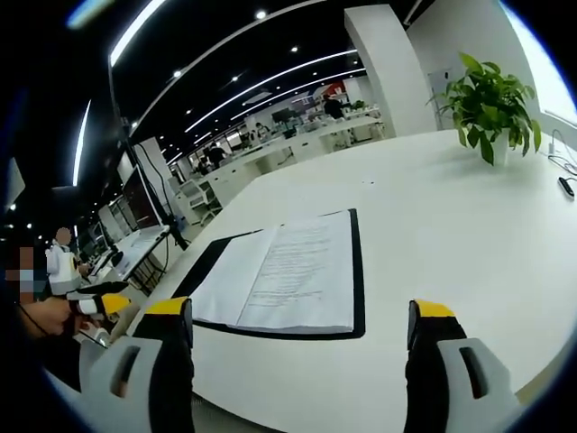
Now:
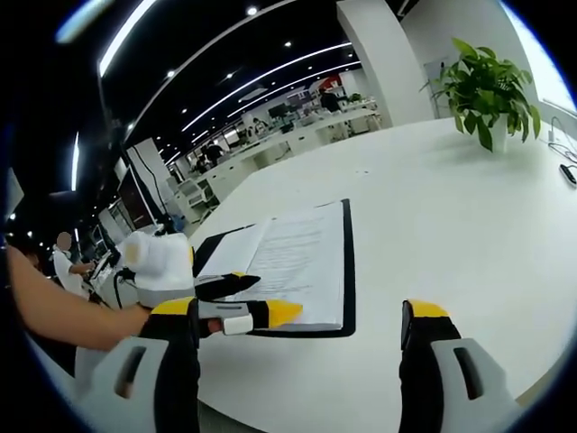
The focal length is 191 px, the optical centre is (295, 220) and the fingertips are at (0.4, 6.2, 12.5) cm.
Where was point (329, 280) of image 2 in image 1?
[339, 286]
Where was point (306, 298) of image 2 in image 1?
[318, 302]
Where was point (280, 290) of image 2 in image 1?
[292, 294]
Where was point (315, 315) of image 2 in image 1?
[327, 319]
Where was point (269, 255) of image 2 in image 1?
[279, 261]
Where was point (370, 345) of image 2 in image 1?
[380, 347]
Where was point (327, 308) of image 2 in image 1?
[339, 312]
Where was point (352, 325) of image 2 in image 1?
[362, 327]
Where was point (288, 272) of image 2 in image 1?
[298, 278]
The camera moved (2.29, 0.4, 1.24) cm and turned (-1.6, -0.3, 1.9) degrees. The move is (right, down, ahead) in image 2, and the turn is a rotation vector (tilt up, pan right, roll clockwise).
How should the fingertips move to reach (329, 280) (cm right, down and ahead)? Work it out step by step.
In image 1: (339, 286)
Lens distortion: too large to triangulate
Estimated depth ≈ 25.7 cm
Right of the camera ≈ 4.7 cm
Down from the camera ≈ 8.5 cm
From the fingertips = (right, down, depth) − fingertips = (4.7, 8.5, 25.7) − (0.4, 6.2, 12.5) = (4.3, 2.3, 13.2) cm
Is that point where the fingertips would close? no
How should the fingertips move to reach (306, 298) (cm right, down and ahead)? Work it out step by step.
In image 1: (318, 302)
Lens distortion: too large to triangulate
Estimated depth ≈ 24.7 cm
Right of the camera ≈ 1.5 cm
Down from the camera ≈ 10.7 cm
From the fingertips = (right, down, depth) − fingertips = (1.5, 10.7, 24.7) − (0.4, 6.2, 12.5) = (1.1, 4.5, 12.2) cm
Is that point where the fingertips would close? no
